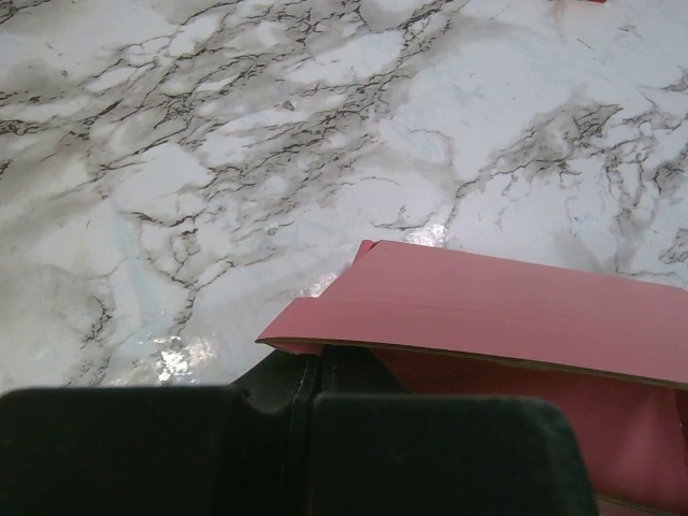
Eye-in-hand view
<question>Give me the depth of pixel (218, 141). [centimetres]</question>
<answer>In this image, the depth of pixel (218, 141) is roughly 20.6 cm.</answer>
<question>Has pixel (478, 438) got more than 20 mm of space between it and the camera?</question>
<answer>yes</answer>
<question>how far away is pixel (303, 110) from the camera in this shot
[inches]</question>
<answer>The z-distance from the camera to pixel (303, 110) is 8.6 in.</answer>
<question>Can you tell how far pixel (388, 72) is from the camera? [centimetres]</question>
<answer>Along the camera's viewing axis, pixel (388, 72) is 23.6 cm out.</answer>
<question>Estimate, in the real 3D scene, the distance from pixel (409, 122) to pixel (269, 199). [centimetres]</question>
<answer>The straight-line distance between pixel (409, 122) and pixel (269, 199) is 8.9 cm.</answer>
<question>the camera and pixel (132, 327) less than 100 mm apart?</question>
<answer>no</answer>
